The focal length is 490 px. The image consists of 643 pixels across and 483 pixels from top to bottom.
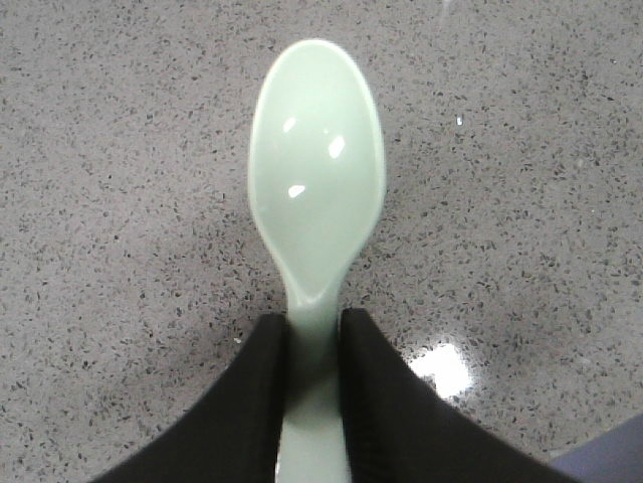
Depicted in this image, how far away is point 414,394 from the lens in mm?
82

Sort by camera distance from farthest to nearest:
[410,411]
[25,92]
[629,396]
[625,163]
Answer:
1. [25,92]
2. [625,163]
3. [629,396]
4. [410,411]

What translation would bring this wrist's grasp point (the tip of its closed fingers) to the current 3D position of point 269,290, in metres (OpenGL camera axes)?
(-0.021, -0.004, -0.123)

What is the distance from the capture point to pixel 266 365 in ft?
0.298

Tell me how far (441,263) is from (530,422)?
0.260 feet

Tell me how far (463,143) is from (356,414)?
190 mm

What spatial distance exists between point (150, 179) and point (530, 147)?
195mm

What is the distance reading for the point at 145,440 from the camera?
9.08 inches

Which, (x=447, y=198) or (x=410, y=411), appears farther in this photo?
(x=447, y=198)

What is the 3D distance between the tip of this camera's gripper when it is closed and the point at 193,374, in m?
0.135

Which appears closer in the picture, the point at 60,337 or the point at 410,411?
the point at 410,411

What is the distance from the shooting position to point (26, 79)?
27.8 centimetres

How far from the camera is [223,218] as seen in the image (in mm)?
253

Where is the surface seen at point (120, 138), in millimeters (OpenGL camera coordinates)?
(-102, 44, -266)

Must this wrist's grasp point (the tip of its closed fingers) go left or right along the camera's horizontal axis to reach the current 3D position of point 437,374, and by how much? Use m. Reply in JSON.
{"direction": "right", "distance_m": 0.058}

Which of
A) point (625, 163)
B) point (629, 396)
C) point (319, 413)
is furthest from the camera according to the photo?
point (625, 163)

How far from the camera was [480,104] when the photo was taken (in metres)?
0.259

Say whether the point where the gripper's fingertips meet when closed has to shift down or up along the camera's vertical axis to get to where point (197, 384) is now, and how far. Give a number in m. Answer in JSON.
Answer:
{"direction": "down", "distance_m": 0.047}

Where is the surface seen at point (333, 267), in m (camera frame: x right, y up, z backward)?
(0.005, -0.011, -0.112)

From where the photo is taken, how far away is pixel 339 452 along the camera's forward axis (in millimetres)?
114

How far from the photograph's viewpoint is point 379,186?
4.36 inches

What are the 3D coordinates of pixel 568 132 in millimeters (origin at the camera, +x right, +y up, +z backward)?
(129, 44, -253)

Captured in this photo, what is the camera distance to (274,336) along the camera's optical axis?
102mm

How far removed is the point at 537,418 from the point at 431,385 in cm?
4.7

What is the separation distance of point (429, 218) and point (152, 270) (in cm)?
14.0

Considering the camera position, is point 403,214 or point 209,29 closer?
point 403,214
